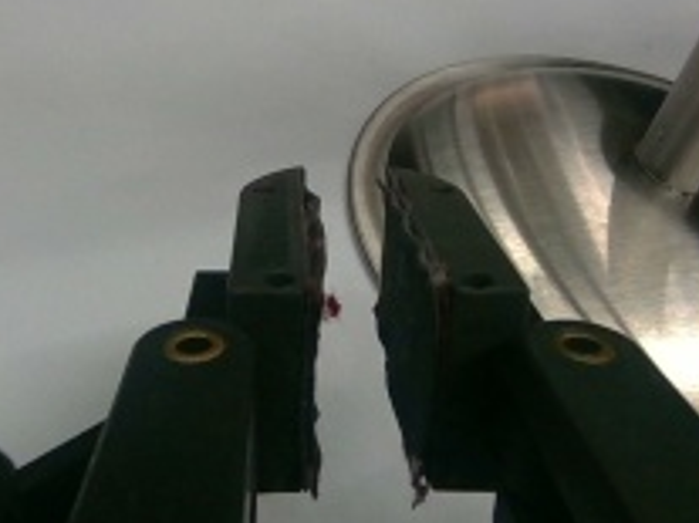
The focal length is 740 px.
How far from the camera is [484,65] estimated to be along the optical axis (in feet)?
0.74

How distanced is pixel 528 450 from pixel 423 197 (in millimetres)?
35

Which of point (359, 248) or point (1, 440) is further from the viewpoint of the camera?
point (359, 248)

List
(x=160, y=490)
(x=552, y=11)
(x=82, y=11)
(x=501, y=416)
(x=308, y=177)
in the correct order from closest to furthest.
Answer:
(x=160, y=490)
(x=501, y=416)
(x=308, y=177)
(x=82, y=11)
(x=552, y=11)

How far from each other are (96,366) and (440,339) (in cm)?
8.5

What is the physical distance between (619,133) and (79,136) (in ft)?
0.47

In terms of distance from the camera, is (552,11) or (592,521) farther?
(552,11)

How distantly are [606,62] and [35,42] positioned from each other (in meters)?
0.18

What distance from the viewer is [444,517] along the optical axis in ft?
0.42

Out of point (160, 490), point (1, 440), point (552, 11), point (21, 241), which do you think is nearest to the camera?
point (160, 490)

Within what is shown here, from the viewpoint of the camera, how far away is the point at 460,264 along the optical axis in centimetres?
7.8

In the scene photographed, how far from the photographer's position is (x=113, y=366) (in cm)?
13.7

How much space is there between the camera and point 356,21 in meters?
0.24

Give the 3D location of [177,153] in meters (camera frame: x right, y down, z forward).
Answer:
(-0.044, -0.027, 0.182)

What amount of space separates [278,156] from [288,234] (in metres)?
0.10

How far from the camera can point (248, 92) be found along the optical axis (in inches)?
8.01

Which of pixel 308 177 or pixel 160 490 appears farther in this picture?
pixel 308 177

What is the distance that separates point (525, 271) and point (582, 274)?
1.2cm

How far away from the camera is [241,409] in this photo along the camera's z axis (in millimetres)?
64

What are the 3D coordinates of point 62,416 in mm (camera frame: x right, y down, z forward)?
(-51, 28, 129)

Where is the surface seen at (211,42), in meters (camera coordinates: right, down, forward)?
(-0.043, -0.068, 0.219)

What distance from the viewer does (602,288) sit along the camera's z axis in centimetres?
16.5

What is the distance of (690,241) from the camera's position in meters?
0.18
